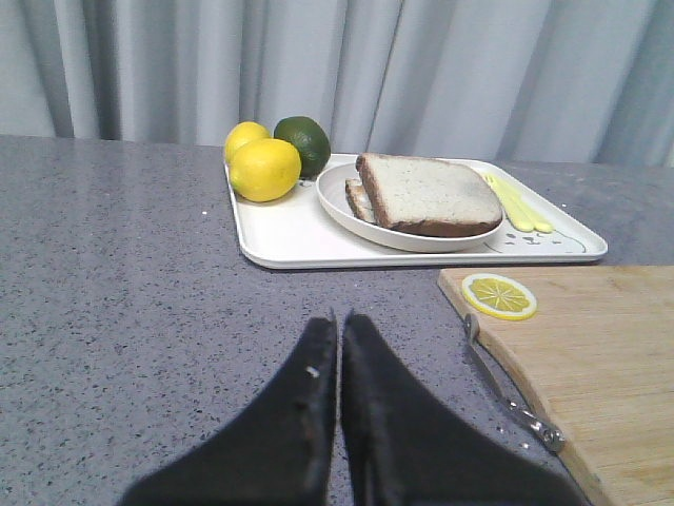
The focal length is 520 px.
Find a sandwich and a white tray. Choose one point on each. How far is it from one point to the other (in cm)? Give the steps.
Sandwich: at (434, 197), depth ≈ 50.2 cm
White tray: at (289, 232), depth ≈ 48.8 cm
Difference across the image ≈ 14.4 cm
Depth difference = 50.2 - 48.8 = 1.4 cm
Straight-line distance = sqrt(difference across the image^2 + depth difference^2) = sqrt(14.4^2 + 1.4^2) = 14.5 cm
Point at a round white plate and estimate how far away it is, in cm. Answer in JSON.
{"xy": [331, 183], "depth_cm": 58.2}
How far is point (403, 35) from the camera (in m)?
0.682
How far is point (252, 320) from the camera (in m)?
0.368
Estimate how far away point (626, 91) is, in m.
0.870
